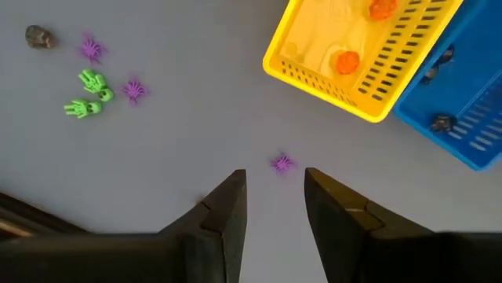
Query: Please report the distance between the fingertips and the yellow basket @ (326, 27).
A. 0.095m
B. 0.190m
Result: B.
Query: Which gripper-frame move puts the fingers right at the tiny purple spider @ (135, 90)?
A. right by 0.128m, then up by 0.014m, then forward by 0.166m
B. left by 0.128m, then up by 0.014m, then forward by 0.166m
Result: B.
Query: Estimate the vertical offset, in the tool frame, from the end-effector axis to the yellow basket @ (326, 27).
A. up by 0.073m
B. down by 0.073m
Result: A.
